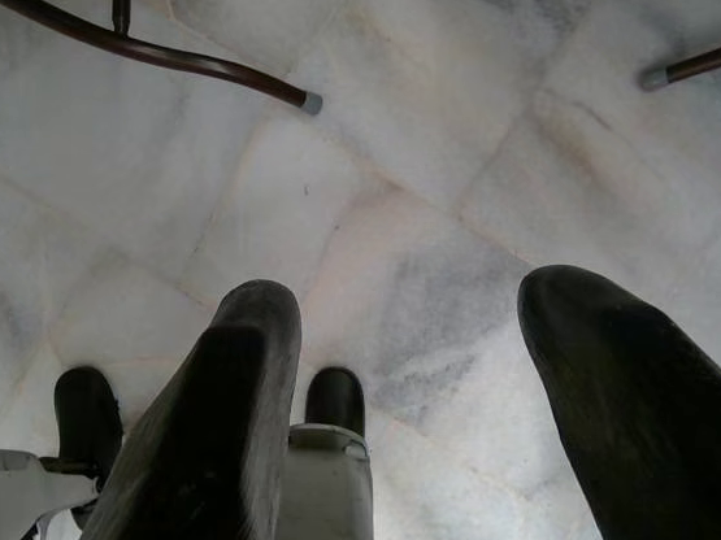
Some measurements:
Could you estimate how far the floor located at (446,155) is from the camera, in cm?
The depth is 67.0 cm.
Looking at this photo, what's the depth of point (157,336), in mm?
Depth: 651 mm.
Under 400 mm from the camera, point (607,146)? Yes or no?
no
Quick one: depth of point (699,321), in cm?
It's roughly 66.3 cm from the lens.
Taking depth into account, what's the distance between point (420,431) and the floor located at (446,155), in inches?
About 13.7 in.
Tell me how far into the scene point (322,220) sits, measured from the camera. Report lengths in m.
0.663 m.
